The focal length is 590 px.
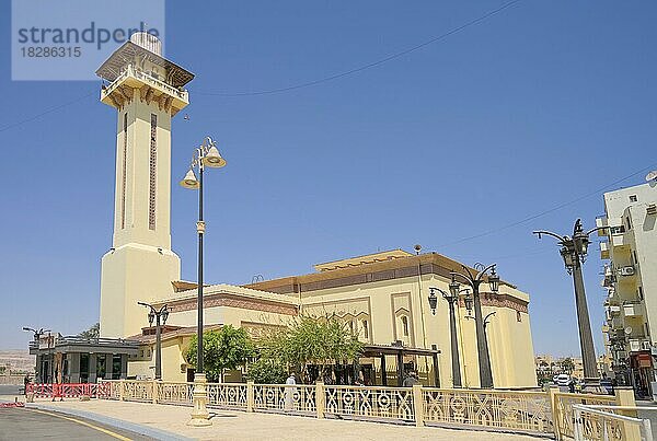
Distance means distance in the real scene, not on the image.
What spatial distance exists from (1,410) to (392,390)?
1477 centimetres

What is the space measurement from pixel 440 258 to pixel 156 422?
2513cm

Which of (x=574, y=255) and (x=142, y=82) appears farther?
(x=142, y=82)

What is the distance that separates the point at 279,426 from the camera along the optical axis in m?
13.4

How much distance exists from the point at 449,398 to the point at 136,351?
27.2 m

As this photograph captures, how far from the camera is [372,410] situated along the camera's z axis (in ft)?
47.2

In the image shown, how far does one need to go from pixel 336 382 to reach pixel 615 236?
21705mm

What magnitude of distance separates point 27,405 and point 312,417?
1464 cm

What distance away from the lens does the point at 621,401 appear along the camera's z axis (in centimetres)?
751

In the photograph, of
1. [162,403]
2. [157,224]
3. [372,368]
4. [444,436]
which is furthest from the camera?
[157,224]

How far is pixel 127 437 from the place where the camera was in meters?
11.8

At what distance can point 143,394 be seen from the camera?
23531 mm

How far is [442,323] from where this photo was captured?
36.8 meters

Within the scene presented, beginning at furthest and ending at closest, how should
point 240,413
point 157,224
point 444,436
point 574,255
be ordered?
point 157,224, point 240,413, point 574,255, point 444,436

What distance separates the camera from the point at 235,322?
35844mm

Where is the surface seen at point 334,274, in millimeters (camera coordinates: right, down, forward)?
(419, 3735, 41219)

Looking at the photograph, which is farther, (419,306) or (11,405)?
(419,306)

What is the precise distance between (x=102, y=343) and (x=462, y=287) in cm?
2364

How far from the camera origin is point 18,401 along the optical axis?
26.3m

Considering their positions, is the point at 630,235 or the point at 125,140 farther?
the point at 125,140

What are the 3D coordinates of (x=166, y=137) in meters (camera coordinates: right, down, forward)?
(-12.71, -6.55, 46.59)

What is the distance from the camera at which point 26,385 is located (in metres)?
28.5

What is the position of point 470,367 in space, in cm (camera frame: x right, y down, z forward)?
(903, 935, 3772)
